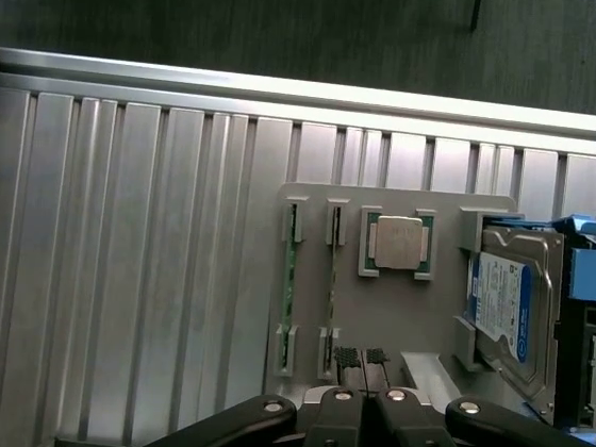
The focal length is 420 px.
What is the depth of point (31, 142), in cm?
37.2
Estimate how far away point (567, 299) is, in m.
0.217
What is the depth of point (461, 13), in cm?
123.7
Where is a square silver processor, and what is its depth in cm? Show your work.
Pixel: (398, 233)
Edges: (395, 268), (398, 216)
Size in pixels = √((398 - 395)² + (268 - 216)²) = 52 px
Physical size ≈ 4.4 cm
Distance = focal length · physical size / size in pixels = 420 · 4.4 / 52 = 35.5 cm
